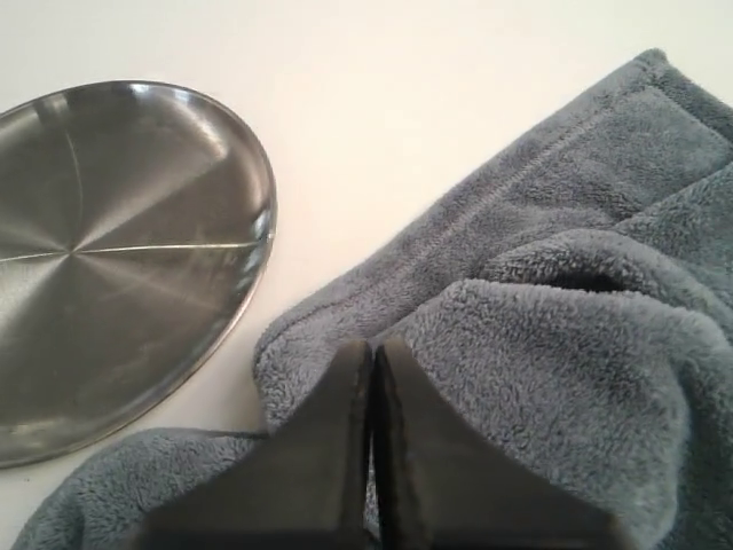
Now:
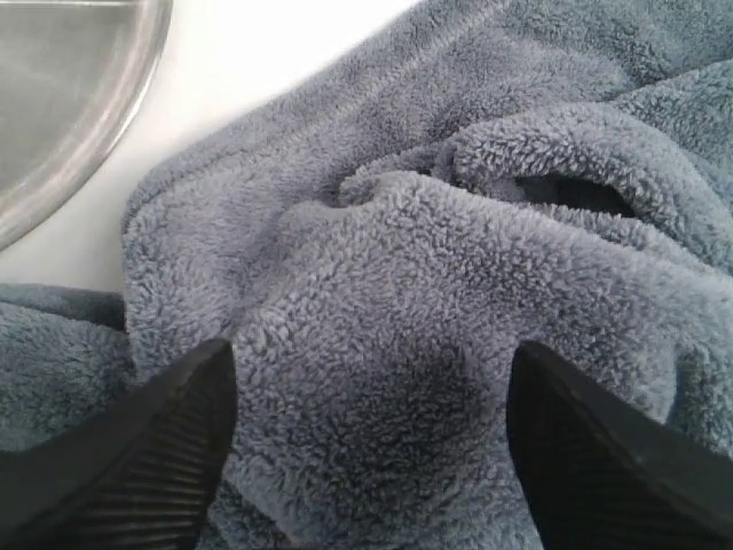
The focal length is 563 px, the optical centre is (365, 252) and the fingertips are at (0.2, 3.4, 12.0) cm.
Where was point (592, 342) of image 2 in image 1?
[607, 363]
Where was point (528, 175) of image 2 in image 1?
[544, 280]
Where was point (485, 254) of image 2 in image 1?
[517, 316]
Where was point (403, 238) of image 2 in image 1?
[459, 315]
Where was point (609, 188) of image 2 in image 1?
[603, 276]
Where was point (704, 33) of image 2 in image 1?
[663, 181]
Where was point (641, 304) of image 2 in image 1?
[631, 327]
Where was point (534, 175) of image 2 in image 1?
[548, 279]
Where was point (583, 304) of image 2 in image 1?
[592, 335]
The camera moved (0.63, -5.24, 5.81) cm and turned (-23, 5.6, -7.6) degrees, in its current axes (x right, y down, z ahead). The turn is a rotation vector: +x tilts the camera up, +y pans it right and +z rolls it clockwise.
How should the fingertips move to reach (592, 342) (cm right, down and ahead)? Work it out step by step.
In image 1: (607, 363)
Lens distortion: small
With the camera's turn undone = (607, 363) rotated by (23, -5.6, 7.6) degrees = (541, 161)
Shift in y = 161 - 342 = -181 px
Pixels from centre = 161 - 252 = -91 px
Depth = (focal length * move down - pixels from centre * move ahead) / shift = (563 * (-5.24) - (-91) * 5.81) / (-181) = (-2950.12 - (-528.71)) / (-181) = -2421.41 / (-181) = 13.4 cm
Right of the camera = (x - centre x) * depth / focal length = (592 - 365) * 13.4 / 563 = 5.4 cm
Down from the camera = (y - centre y) * depth / focal length = (342 - 252) * 13.4 / 563 = 2.1 cm
Offset = (right, down, depth) - fingertips = (5.4, 2.1, 13.4) - (0.2, 3.4, 12.0) = (5.2, -1.3, 1.4) cm
Is that point where the fingertips would close? no
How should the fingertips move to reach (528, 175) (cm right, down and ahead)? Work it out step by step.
In image 1: (544, 280)
Lens distortion: small
With the camera's turn undone = (544, 280) rotated by (23, -5.6, 7.6) degrees = (503, 70)
Shift in y = 70 - 175 = -105 px
Pixels from centre = 70 - 252 = -182 px
Depth = (focal length * move down - pixels from centre * move ahead) / shift = (563 * (-5.24) - (-182) * 5.81) / (-105) = (-2950.12 - (-1057.42)) / (-105) = -1892.7 / (-105) = 18.0 cm
Right of the camera = (x - centre x) * depth / focal length = (528 - 365) * 18.0 / 563 = 5.2 cm
Down from the camera = (y - centre y) * depth / focal length = (175 - 252) * 18.0 / 563 = -2.5 cm
Offset = (right, down, depth) - fingertips = (5.2, -2.5, 18.0) - (0.2, 3.4, 12.0) = (5.0, -5.9, 6.0) cm
Is that point where the fingertips would close? no
